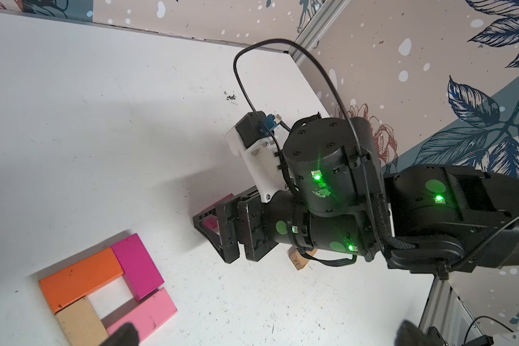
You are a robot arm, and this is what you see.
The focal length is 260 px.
Tell me the width of the orange block at [86, 275] in the real world. Use inches. Number only. Answer: 1.1
Estimate the distance between the camera and the pink block at [151, 313]. Use inches. Number only. Answer: 10.3
